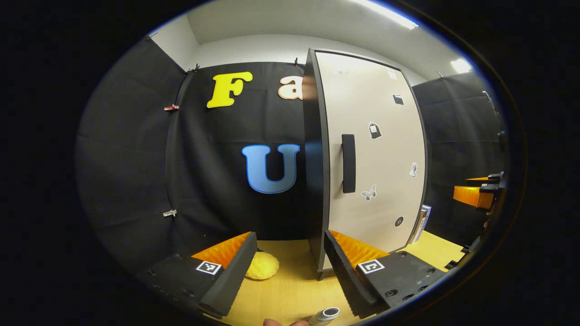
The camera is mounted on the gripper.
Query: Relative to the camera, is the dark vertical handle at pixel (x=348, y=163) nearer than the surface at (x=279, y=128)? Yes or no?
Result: yes
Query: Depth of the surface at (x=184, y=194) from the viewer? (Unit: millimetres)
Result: It's roughly 687mm from the lens.
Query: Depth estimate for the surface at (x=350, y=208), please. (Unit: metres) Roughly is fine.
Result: Around 0.33m.
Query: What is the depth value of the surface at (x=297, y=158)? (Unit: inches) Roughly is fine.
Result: Its depth is about 32in.
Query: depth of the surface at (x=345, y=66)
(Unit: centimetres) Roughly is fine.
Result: It's roughly 32cm from the lens.
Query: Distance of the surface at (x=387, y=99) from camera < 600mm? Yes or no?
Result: yes
